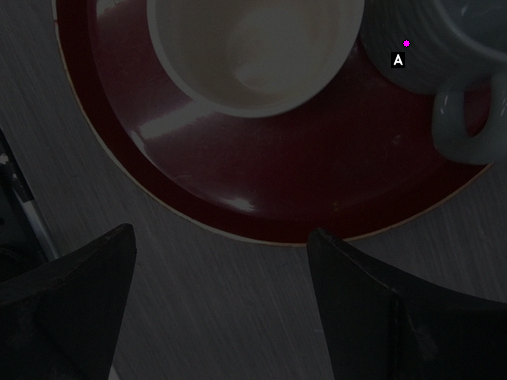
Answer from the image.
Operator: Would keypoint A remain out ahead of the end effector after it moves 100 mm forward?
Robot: no
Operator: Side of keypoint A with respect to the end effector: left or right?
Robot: right
